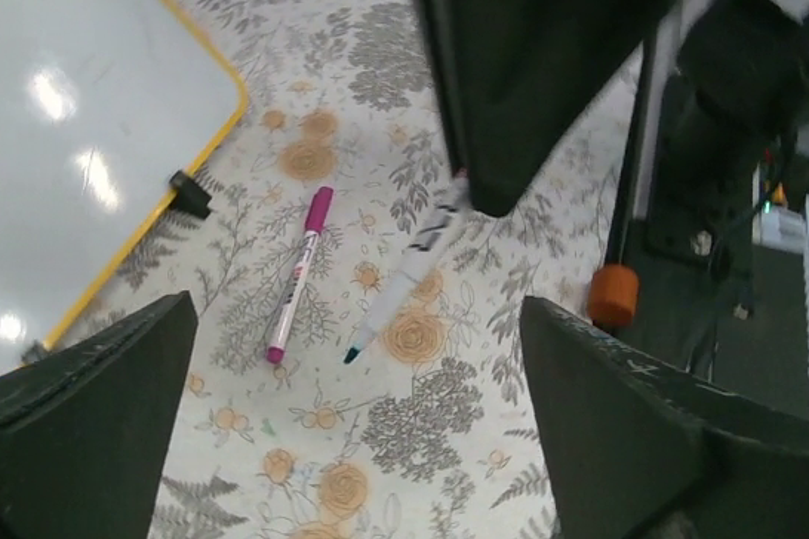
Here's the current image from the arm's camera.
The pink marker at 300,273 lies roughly 28.5cm from the fingertips.
